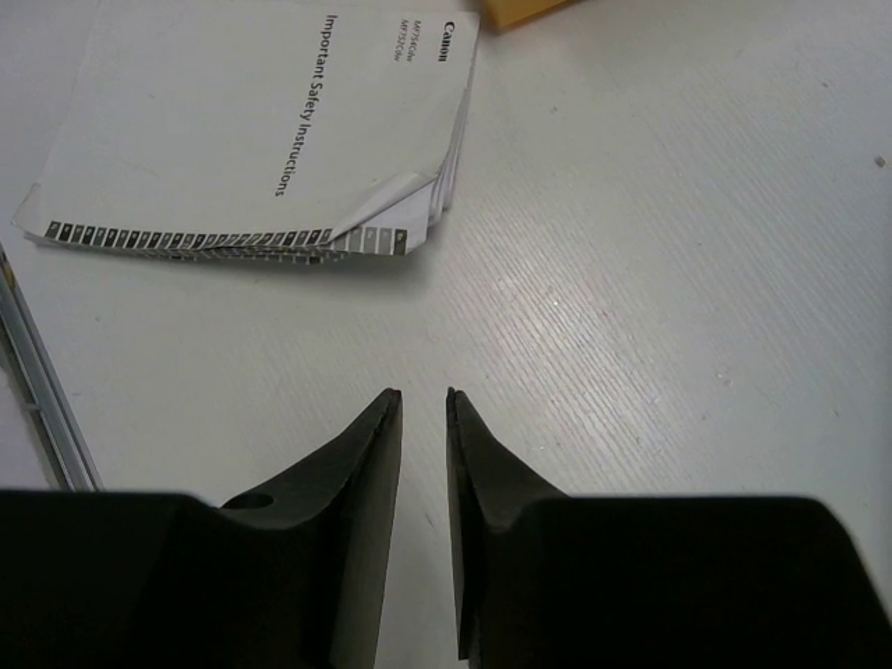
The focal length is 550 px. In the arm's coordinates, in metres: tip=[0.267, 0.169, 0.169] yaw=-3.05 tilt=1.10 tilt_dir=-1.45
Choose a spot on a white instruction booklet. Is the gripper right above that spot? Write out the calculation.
White instruction booklet: pixel (233, 128)
Where the gripper would land: (453, 431)
Gap right in the picture ≈ -0.136 m
Gap up in the picture ≈ 0.183 m
Picture right, in the arm's axes = (cos(yaw), sin(yaw)) = (cos(-3.05), sin(-3.05)) = (-0.996, -0.091)
Picture up, in the arm's axes = (-sin(yaw), cos(yaw)) = (0.091, -0.996)
Move = gap right × picture right + gap up × picture up = -0.136 × (-0.996, -0.091) + 0.183 × (0.091, -0.996) = (0.152, -0.170) m
New position = tip + move = (0.267, 0.169) + (0.152, -0.170) = (0.419, -0.001) m
Length of the move = √(0.152² + (-0.170)²) = 0.228 m
Lined up (within 0.02 m)? 0.228 ≥ 0.02, so no
